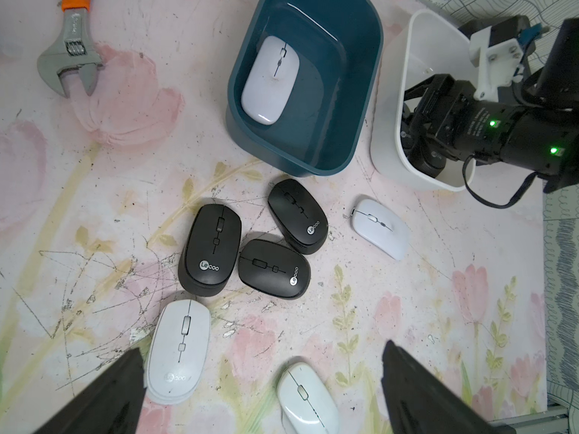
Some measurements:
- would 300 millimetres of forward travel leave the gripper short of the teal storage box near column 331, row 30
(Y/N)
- Y.
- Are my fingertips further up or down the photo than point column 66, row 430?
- The fingertips are further up in the photo.
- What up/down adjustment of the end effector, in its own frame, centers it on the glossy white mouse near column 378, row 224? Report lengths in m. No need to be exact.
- Shift 0.08 metres down.
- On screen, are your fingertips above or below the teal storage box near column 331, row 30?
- The fingertips appear below the teal storage box near column 331, row 30 in the shot.
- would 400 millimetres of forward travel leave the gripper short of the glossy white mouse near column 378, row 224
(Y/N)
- N.
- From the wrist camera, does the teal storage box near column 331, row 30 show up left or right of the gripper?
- Right, as far as I can tell.
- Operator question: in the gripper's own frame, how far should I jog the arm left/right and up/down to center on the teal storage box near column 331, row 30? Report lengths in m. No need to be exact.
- It's 0.10 metres to the right and 0.15 metres up.
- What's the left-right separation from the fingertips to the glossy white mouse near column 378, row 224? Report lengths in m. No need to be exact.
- It's 0.17 metres to the right.
